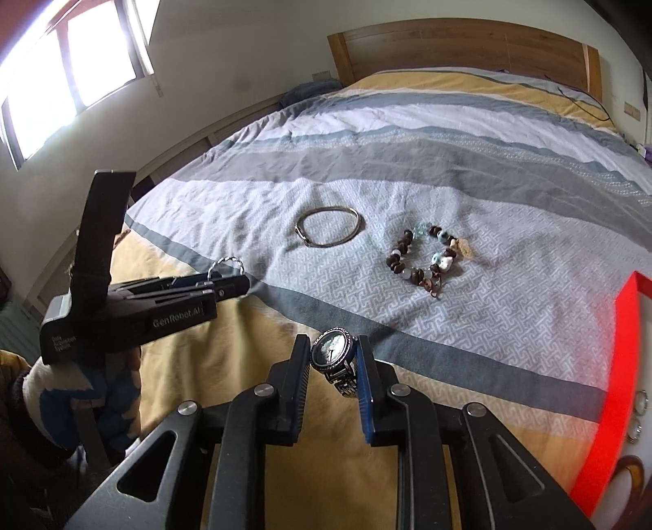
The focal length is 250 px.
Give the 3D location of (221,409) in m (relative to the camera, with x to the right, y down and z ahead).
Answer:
(-0.037, 0.044, 0.069)

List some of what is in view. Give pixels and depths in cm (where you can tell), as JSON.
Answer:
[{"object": "brown beaded bracelet", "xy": [424, 256]}, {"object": "red-rimmed jewelry tray", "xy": [623, 370]}, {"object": "plain metal bangle", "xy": [328, 226]}, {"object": "window", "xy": [73, 73]}, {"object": "wristwatch", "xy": [332, 352], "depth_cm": 10.9}]

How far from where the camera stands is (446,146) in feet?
1.08

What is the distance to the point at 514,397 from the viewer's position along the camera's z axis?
10.5 centimetres

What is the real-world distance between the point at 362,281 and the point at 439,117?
1.750ft

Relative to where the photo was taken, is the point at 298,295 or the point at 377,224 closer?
the point at 298,295

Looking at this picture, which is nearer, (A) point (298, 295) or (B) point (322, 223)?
(A) point (298, 295)

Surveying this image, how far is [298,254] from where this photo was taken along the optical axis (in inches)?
9.26

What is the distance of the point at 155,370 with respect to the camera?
6.97 inches

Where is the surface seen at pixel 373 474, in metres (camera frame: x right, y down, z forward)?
(0.022, 0.103, 0.100)

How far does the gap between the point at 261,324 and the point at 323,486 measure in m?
0.12

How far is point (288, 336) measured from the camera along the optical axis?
17.3 centimetres

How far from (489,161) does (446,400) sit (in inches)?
12.92

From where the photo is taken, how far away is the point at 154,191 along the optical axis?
61.4 cm

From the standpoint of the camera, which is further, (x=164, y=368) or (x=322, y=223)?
(x=322, y=223)

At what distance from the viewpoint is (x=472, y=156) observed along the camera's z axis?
295 millimetres

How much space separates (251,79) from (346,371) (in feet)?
6.41

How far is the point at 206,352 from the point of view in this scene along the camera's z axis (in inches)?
7.08
